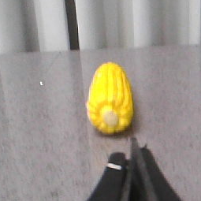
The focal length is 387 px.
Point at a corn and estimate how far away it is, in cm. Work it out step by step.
Pixel: (110, 96)
Edge pixels: (87, 98), (132, 98)
Span in pixels = 132 - 87 = 45 px
Actual span: about 4.9 cm
Distance from the camera = focal length * actual span / span in pixels = 387 * 4.9 / 45 = 42.1 cm
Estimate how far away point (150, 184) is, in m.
0.090
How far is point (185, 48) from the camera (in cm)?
76.2
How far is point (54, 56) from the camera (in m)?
0.762
